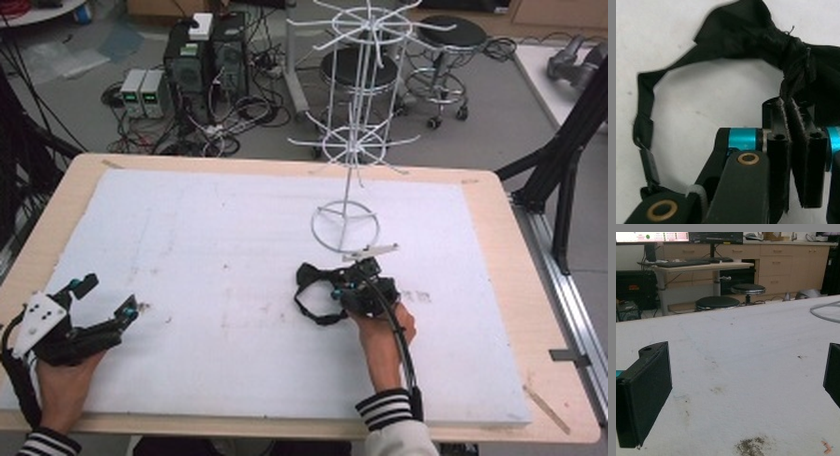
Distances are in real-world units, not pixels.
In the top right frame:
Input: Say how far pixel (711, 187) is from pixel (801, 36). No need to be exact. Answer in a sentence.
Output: The distance of pixel (711, 187) from pixel (801, 36) is about 10 cm.
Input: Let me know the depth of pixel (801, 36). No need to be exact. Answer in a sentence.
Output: Pixel (801, 36) is at a depth of 14 cm.
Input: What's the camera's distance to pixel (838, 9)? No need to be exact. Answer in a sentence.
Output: The range from the camera to pixel (838, 9) is 14 cm.
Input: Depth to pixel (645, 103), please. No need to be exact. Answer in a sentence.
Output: The camera sees pixel (645, 103) at a depth of 14 cm.
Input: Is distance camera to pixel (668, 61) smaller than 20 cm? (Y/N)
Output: Y
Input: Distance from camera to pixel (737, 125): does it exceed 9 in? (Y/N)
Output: N
